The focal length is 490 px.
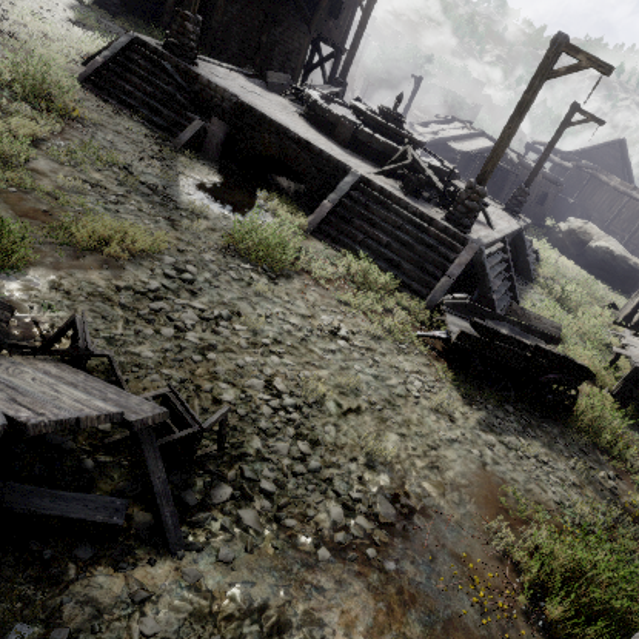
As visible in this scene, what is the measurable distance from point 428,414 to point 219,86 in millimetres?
11664

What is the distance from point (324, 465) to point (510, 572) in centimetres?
259

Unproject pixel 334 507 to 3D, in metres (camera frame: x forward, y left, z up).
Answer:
(5.27, -0.18, -2.09)

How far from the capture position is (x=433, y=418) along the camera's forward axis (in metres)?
7.69

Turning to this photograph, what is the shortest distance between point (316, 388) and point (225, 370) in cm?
132

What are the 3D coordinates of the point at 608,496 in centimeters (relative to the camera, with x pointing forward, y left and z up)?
(773, -502, -306)

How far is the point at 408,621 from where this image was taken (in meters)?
4.36

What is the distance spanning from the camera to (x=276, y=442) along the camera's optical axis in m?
5.84

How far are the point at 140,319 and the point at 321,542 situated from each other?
3.89m

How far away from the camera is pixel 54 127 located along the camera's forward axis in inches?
461

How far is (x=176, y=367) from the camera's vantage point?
6331 millimetres

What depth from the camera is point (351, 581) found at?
454cm

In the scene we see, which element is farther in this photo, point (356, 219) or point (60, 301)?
point (356, 219)

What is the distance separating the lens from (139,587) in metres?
3.85

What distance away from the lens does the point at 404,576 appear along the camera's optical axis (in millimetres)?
4798

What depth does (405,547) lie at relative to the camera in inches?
203

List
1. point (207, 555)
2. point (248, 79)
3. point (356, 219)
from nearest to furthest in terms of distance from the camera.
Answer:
point (207, 555), point (356, 219), point (248, 79)

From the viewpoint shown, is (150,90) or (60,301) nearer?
(60,301)

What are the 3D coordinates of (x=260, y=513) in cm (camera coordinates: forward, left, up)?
(487, 58, -197)

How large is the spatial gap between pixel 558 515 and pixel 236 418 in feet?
16.0

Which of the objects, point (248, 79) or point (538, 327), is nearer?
point (538, 327)

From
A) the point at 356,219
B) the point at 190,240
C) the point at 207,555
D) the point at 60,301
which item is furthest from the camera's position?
the point at 356,219

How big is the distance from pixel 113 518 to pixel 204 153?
40.6 feet
